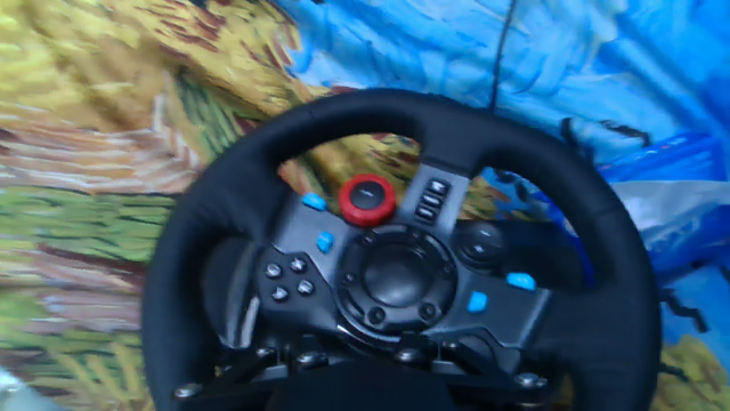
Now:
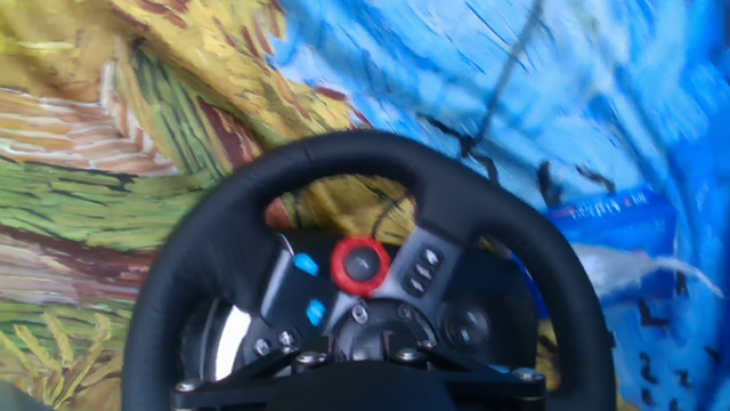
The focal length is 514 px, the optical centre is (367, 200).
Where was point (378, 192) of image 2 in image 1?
hidden
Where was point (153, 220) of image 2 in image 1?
hidden
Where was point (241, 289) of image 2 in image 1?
[253, 224]
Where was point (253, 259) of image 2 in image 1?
[263, 201]
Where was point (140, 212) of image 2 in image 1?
hidden
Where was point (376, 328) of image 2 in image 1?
[387, 253]
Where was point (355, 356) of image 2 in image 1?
[369, 280]
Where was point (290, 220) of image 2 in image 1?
hidden
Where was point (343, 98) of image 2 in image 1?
hidden
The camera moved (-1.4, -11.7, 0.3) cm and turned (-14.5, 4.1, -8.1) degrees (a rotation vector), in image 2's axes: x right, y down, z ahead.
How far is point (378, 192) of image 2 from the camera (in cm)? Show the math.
Match in image 1: hidden, so can't triangulate
Depth ≈ 42.5 cm
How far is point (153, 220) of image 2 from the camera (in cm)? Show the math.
Match in image 1: hidden, so can't triangulate
Depth ≈ 41.8 cm
